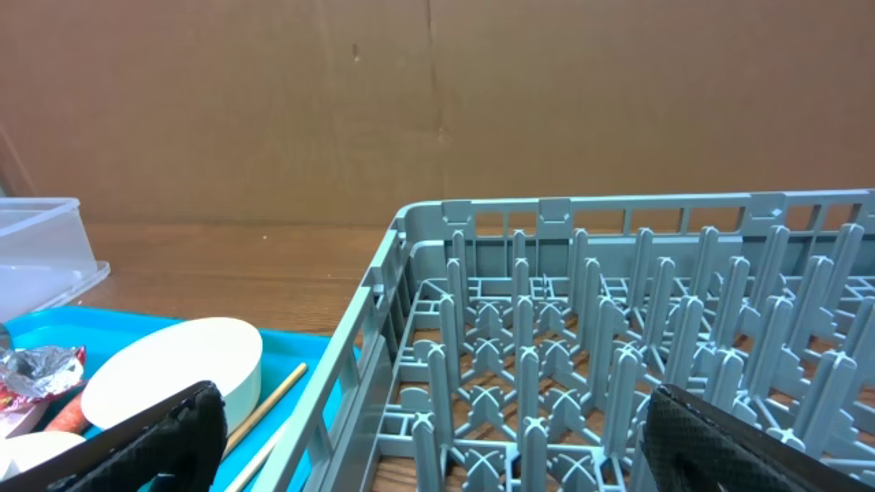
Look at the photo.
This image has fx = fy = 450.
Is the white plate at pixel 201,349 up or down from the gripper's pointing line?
Down
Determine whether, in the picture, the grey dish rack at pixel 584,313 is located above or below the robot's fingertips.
Above
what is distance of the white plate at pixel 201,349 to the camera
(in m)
About 0.349 m
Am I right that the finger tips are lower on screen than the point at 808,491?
No
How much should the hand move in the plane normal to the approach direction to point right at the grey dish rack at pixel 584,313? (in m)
Right by 0.122 m, down by 0.132 m
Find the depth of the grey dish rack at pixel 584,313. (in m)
About 0.365 m
